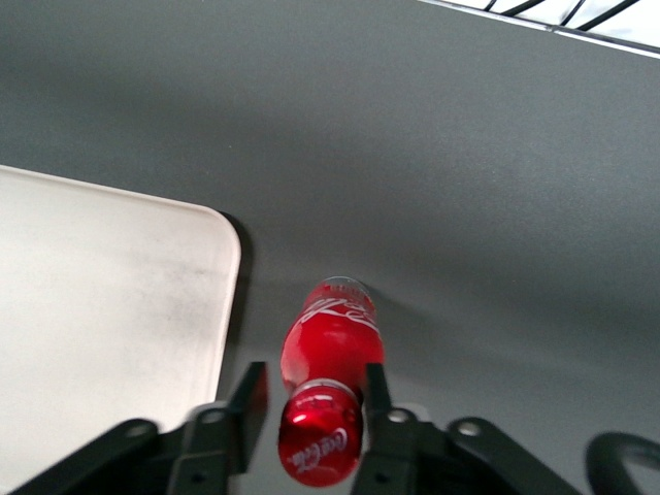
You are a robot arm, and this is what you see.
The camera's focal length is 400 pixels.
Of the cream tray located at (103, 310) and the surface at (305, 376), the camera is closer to the surface at (305, 376).
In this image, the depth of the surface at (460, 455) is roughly 95 mm.
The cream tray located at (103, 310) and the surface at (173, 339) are 59 mm apart.
